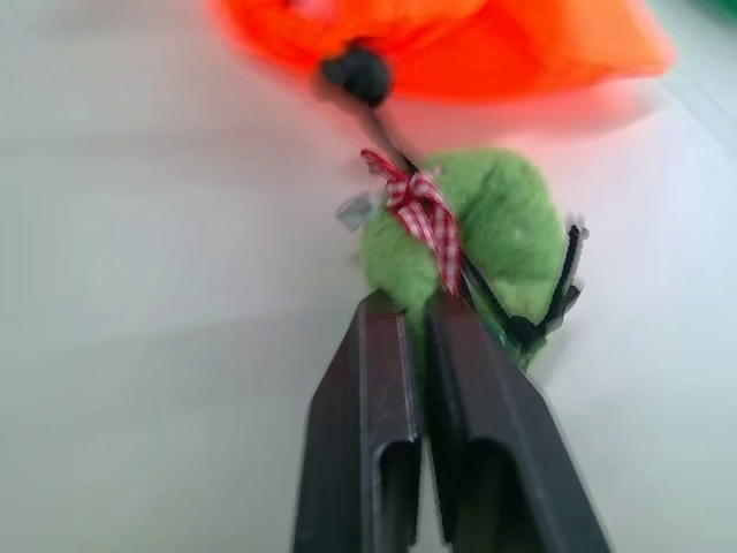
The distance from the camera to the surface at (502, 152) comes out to 11.2 centimetres.
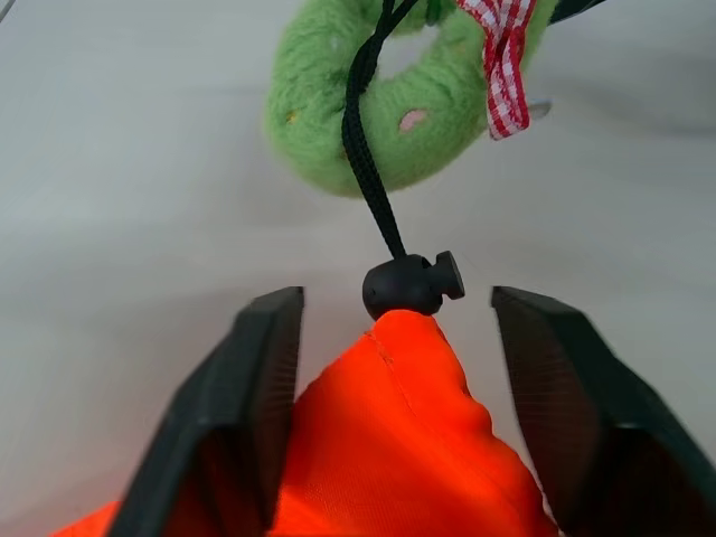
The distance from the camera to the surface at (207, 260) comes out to 13.6 centimetres.
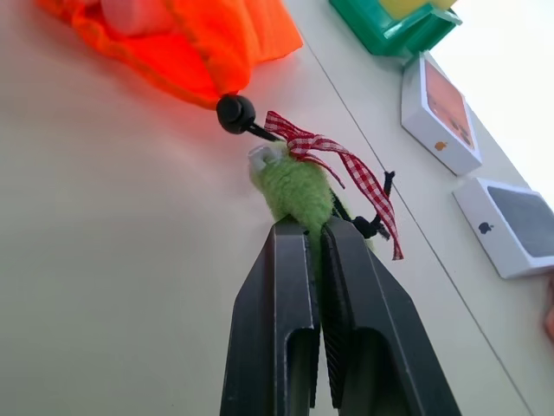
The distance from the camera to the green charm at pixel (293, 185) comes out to 9.7 centimetres.
